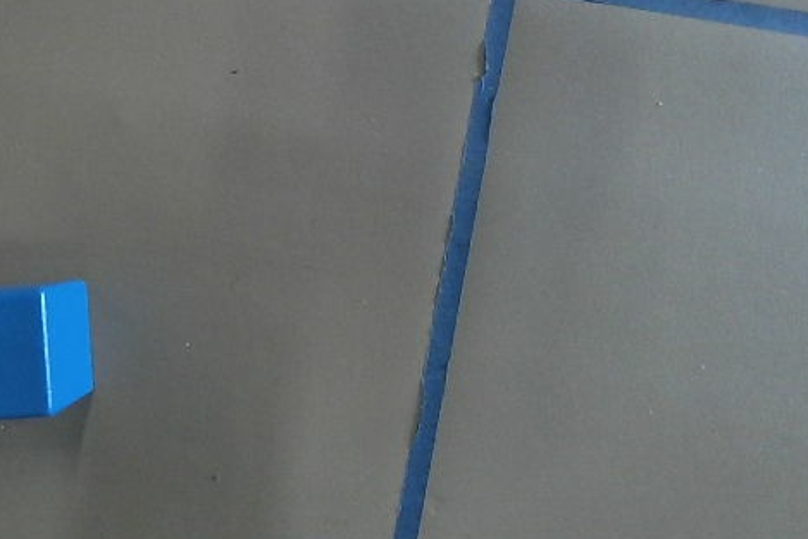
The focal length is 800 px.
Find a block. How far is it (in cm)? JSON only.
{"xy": [7, 348], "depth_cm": 30.4}
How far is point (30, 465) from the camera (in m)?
0.353
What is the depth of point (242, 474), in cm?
34.6
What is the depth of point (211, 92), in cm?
35.0
